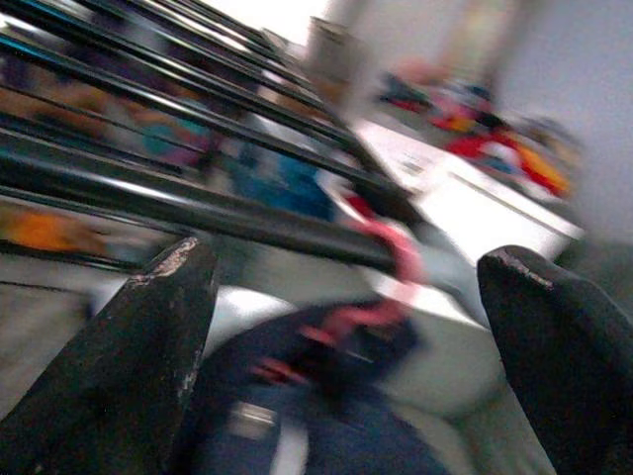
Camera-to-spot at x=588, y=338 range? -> 6.5 cm
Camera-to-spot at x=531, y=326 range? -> 8.0 cm
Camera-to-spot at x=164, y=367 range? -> 6.9 cm
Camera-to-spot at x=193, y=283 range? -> 8.0 cm
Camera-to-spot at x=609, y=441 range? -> 6.3 cm
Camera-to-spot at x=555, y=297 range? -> 7.3 cm
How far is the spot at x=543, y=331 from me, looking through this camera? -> 7.6 cm
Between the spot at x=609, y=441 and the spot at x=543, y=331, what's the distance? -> 1.9 cm
